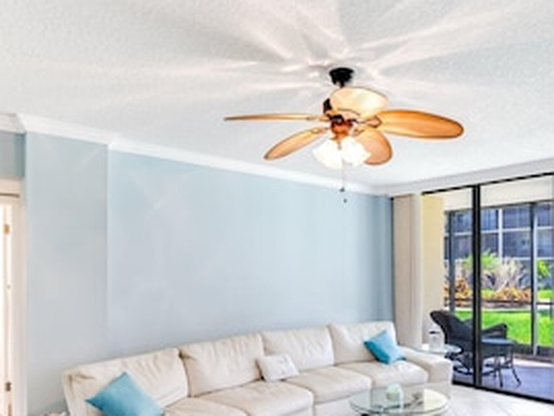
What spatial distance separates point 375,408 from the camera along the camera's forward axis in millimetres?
3175

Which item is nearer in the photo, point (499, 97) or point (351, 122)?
point (351, 122)

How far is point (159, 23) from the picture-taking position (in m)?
2.40

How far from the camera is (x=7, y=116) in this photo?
155 inches

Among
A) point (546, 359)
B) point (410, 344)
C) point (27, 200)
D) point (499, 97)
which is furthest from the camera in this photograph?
point (410, 344)

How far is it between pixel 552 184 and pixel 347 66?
339 centimetres

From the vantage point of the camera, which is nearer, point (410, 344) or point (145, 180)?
point (145, 180)

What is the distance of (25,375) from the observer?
3.65m

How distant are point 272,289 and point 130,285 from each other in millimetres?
1635

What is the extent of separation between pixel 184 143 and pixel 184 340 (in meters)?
1.88

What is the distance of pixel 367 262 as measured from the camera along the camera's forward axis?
6262 millimetres

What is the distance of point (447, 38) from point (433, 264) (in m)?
4.35

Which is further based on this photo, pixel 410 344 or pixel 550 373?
pixel 410 344

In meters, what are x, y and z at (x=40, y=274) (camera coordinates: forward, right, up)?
(3.81, -1.75, -0.56)

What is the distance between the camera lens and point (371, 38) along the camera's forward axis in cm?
236

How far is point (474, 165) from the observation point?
5035 millimetres

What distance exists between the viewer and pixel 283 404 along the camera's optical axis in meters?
3.67

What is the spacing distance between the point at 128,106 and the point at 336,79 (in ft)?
5.27

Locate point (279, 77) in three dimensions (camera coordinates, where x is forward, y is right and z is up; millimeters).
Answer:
(2873, 55, 734)

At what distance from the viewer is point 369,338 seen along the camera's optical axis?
519 centimetres

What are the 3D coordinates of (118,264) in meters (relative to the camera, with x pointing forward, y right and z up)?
(4.26, -1.32, -0.54)

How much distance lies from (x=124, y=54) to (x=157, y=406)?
227 cm

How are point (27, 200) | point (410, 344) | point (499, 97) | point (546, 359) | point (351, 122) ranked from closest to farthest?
point (351, 122) → point (499, 97) → point (27, 200) → point (546, 359) → point (410, 344)
